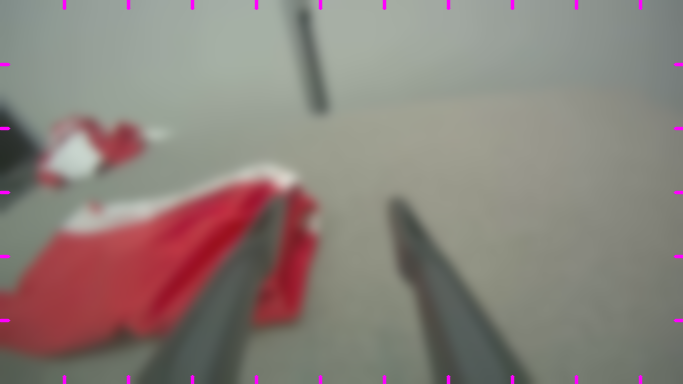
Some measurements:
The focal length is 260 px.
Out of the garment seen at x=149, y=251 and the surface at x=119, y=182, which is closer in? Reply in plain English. The garment seen at x=149, y=251 and the surface at x=119, y=182 differ in depth, and the closer of them is the garment seen at x=149, y=251.
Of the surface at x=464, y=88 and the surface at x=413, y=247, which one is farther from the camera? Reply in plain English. Ranking the surface at x=413, y=247 and the surface at x=464, y=88 by depth, the farther comes out as the surface at x=464, y=88.
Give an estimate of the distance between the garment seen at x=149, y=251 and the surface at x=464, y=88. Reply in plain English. The straight-line distance between the garment seen at x=149, y=251 and the surface at x=464, y=88 is 716 millimetres.
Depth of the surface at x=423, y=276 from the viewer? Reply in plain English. Judging by eye, the surface at x=423, y=276 is 75 millimetres from the camera.
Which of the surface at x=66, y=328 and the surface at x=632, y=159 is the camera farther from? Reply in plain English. In this photo, of the surface at x=66, y=328 and the surface at x=632, y=159, the more distant one is the surface at x=632, y=159.
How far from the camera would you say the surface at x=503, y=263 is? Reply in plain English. The surface at x=503, y=263 is at a depth of 187 millimetres.
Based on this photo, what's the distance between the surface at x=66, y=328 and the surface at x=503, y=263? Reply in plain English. The distance of the surface at x=66, y=328 from the surface at x=503, y=263 is about 320 millimetres.
